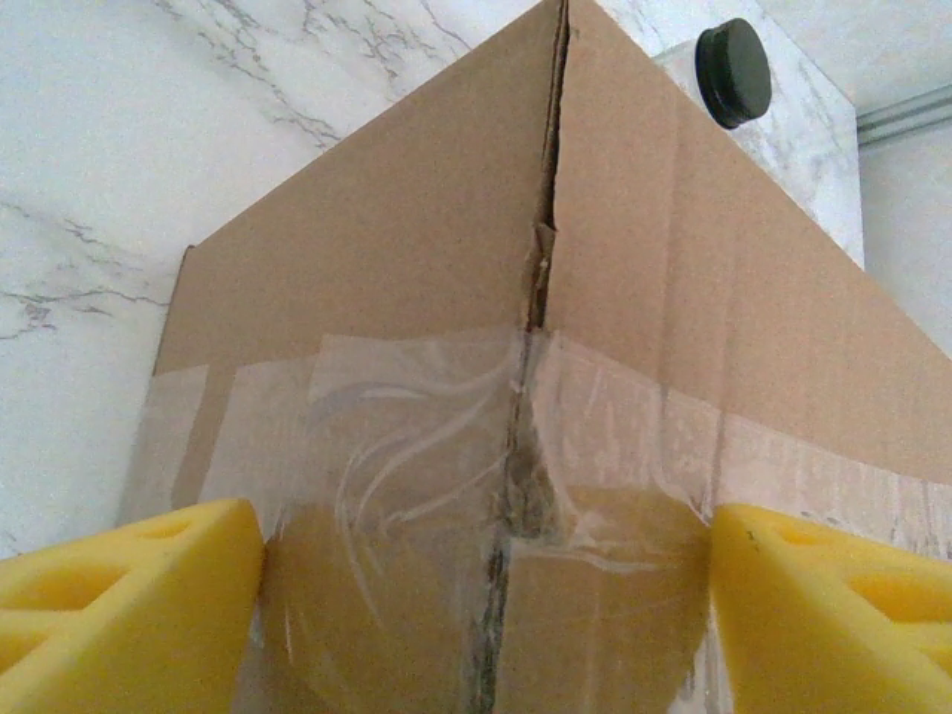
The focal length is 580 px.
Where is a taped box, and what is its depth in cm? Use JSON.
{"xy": [530, 327], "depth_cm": 7.2}
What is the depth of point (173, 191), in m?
0.19
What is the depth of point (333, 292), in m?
0.11
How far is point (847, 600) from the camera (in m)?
0.06
